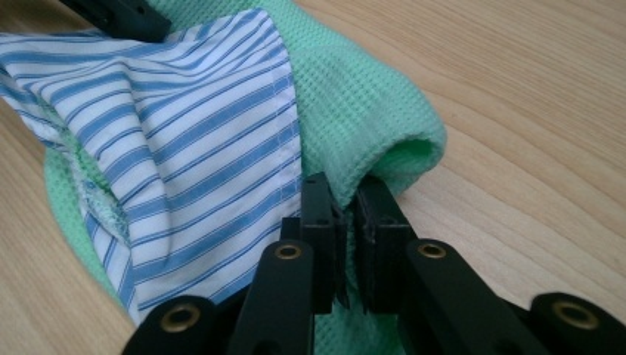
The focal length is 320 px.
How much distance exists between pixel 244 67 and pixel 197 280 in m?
0.07

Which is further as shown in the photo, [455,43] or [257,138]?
[455,43]

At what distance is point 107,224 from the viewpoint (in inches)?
3.36

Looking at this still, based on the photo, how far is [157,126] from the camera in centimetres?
9.1

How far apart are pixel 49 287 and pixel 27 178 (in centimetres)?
4.5

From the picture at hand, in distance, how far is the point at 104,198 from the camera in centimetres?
8.7

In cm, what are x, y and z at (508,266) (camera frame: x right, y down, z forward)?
(6.8, 3.1, 11.0)

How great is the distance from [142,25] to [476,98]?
0.14 meters

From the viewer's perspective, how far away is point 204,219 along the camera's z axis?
0.09 m

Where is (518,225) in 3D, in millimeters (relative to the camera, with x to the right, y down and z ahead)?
(75, 18, 116)

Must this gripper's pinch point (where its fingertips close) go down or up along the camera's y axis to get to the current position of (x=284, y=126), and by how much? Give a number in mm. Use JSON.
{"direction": "up", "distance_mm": 22}

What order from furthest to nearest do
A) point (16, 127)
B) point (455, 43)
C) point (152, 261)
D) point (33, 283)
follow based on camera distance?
point (455, 43) > point (16, 127) > point (33, 283) > point (152, 261)

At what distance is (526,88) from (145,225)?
16.1 cm

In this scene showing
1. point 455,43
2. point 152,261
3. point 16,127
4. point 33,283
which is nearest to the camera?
point 152,261

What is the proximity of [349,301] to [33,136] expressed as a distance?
139mm

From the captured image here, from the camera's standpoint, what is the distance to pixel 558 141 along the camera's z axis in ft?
0.43

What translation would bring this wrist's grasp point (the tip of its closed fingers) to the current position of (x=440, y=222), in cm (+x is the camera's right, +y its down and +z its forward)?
(3.8, 1.0, 0.4)

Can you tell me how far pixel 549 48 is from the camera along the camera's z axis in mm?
155

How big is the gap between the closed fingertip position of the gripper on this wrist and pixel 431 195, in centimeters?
3.7

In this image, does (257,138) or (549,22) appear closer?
(257,138)

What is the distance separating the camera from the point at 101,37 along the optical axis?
0.380 ft

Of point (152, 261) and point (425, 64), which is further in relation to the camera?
point (425, 64)

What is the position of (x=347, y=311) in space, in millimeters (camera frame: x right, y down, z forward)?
(9, 35, 82)

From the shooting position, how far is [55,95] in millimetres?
84

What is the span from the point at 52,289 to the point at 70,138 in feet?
0.17

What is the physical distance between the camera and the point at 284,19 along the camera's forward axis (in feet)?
0.40

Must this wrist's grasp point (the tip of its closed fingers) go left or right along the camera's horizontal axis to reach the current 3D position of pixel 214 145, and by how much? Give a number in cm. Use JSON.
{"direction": "left", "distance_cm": 3.7}
